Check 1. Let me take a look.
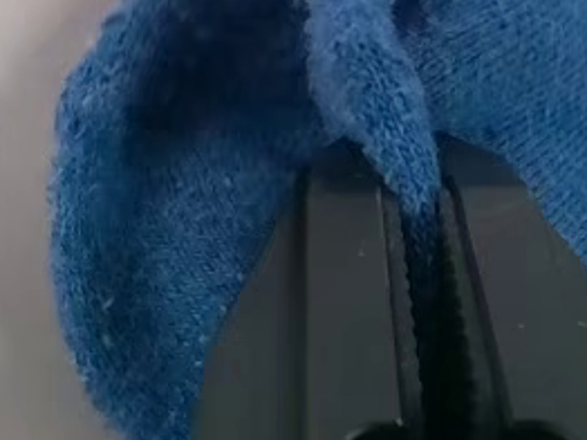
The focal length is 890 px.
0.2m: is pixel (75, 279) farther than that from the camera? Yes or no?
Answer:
no
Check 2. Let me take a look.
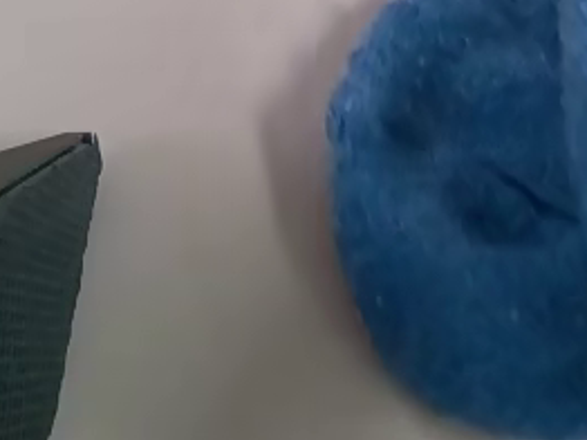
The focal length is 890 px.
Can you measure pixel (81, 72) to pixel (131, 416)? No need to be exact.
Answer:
~0.04m
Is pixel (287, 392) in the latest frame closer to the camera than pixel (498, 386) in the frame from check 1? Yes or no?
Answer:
no
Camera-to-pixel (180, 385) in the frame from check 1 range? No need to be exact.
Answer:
~0.10m
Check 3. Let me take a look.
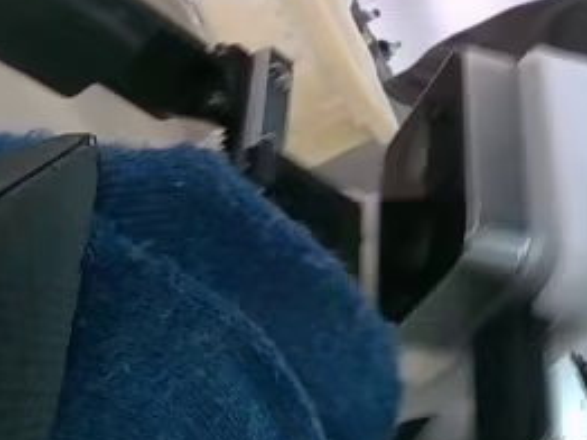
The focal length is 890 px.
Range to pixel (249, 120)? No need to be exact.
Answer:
~0.18m
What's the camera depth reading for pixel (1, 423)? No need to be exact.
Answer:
~0.08m
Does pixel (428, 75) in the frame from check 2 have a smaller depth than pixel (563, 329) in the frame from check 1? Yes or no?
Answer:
no
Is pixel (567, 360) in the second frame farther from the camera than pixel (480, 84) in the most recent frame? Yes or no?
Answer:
no
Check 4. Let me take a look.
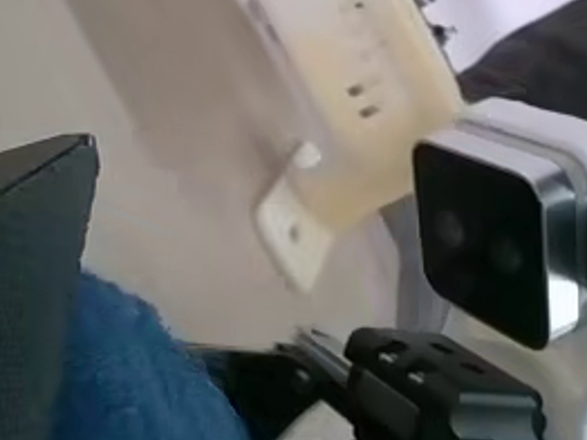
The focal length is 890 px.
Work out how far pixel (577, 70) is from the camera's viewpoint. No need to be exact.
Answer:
~0.99m
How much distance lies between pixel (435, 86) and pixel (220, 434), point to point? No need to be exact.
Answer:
~0.21m
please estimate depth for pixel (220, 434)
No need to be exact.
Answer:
~0.14m
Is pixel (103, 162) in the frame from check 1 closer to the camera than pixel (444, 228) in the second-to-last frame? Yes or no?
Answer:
yes
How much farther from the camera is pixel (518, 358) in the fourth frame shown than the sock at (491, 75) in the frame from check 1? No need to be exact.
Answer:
0.09m
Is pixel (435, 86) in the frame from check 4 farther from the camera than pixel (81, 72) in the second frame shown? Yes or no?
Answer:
yes
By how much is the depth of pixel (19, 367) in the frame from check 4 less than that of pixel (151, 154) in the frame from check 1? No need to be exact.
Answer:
0.03m
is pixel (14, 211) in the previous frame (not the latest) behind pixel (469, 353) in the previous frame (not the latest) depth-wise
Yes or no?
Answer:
no
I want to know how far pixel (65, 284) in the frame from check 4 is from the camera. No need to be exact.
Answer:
~0.09m
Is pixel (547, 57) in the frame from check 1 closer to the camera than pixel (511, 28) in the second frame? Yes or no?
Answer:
yes
